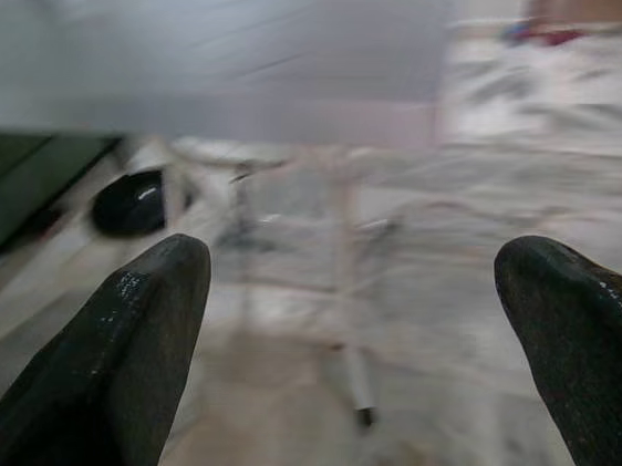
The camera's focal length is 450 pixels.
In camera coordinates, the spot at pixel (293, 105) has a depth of 33.3 cm.
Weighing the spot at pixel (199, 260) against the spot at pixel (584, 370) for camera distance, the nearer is the spot at pixel (584, 370).
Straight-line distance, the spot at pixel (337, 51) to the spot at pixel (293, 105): 9.3 cm.
